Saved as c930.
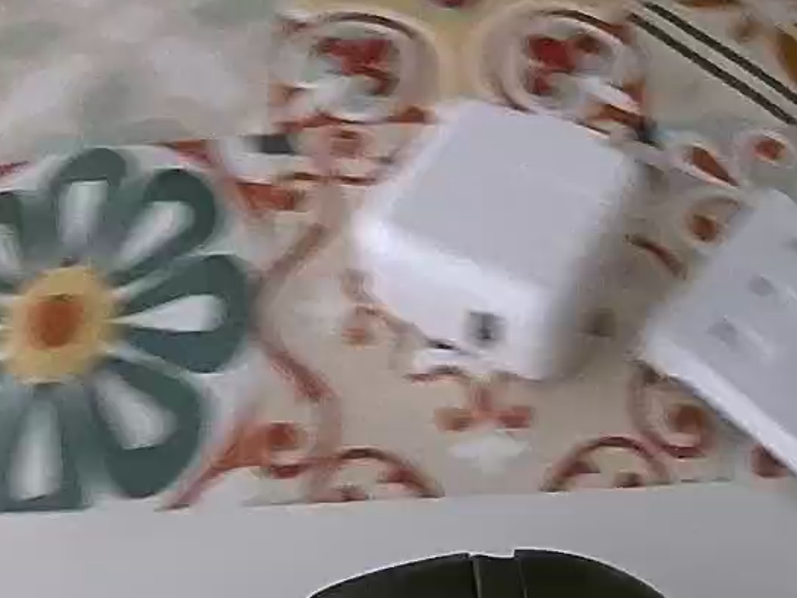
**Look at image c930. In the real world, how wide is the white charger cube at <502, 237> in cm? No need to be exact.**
roughly 5 centimeters

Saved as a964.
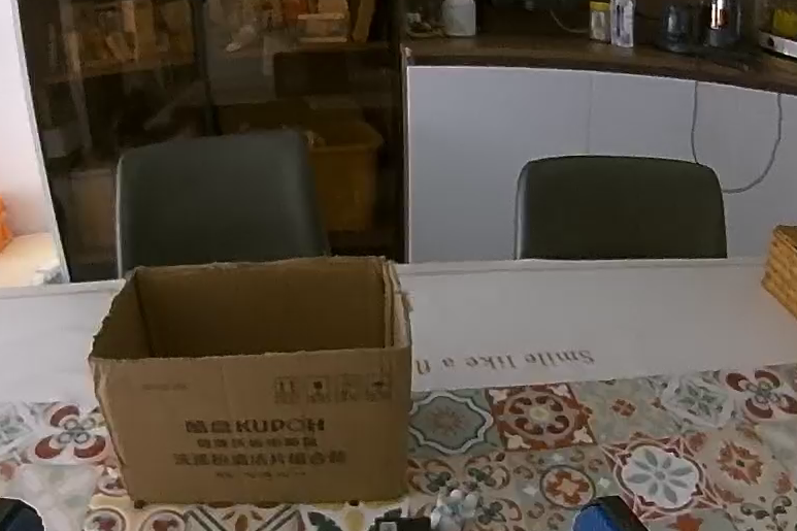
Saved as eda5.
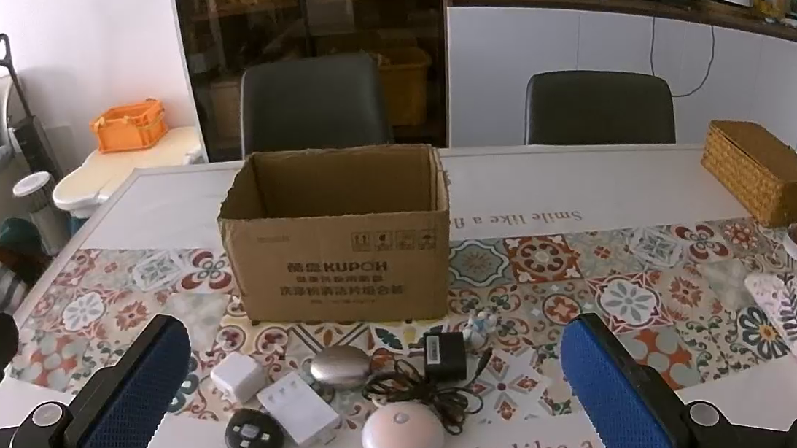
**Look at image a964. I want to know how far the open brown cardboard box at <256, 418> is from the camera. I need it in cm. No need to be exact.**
46 centimeters, roughly.

